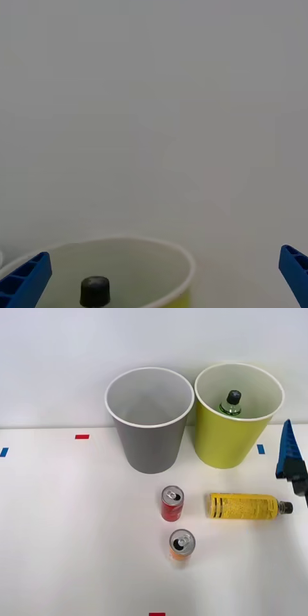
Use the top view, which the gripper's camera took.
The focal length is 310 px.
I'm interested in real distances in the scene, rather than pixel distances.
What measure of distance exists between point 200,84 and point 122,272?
25.7cm

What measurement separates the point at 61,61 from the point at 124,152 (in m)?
0.14

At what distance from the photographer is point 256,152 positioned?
0.39 m

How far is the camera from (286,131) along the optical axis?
1.273ft

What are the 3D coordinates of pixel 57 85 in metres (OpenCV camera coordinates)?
(-0.120, -0.086, 0.395)

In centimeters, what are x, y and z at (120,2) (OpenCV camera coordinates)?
(-4.0, -18.4, 38.4)

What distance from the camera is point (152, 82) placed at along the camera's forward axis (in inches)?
15.36

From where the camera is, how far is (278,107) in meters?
0.39

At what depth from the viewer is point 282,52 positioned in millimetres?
379

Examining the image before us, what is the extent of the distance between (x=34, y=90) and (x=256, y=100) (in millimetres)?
277

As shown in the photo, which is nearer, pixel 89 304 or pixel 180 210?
pixel 89 304

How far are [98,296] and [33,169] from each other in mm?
193

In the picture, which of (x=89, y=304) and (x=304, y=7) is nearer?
(x=89, y=304)

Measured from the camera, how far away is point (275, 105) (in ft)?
1.26

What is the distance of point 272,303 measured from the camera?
0.41 meters

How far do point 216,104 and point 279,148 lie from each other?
0.10 metres

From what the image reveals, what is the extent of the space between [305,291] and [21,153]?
14.68 inches

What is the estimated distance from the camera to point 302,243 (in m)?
0.40

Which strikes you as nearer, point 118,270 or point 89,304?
point 89,304

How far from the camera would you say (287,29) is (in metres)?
0.38

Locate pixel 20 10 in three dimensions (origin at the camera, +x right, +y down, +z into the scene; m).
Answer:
(-0.162, -0.174, 0.389)
